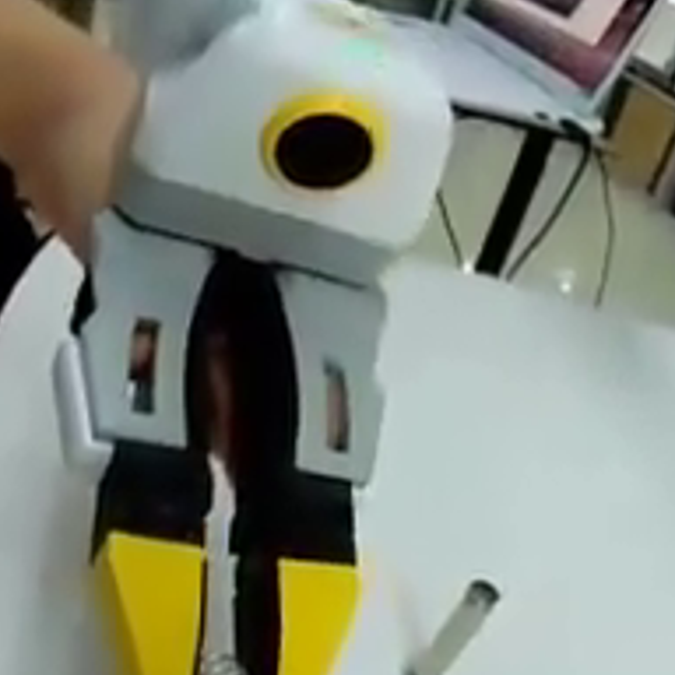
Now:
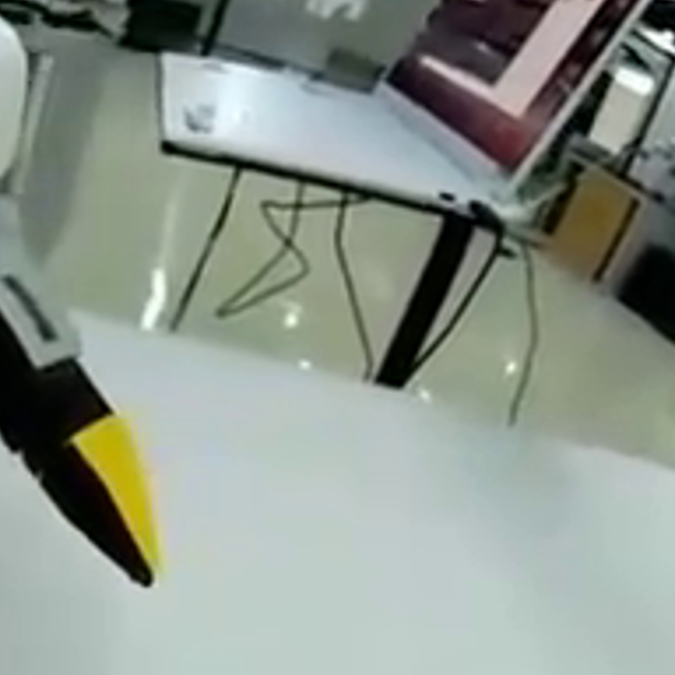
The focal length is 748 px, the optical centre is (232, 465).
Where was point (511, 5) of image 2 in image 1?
out of view
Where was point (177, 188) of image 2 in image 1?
hidden
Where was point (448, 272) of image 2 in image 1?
[532, 178]
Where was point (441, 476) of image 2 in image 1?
[552, 350]
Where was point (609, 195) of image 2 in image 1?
[657, 109]
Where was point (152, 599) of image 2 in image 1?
hidden
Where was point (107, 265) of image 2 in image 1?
hidden
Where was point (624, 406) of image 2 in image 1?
out of view
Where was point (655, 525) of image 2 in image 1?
out of view
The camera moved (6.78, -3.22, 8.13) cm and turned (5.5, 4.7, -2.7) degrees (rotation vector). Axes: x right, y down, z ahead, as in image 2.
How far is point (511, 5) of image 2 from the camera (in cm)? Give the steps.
Match in image 1: out of view, so can't triangulate
Depth ≈ 54.1 cm
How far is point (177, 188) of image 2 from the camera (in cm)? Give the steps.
Match in image 1: hidden, so can't triangulate
Depth ≈ 325.5 cm
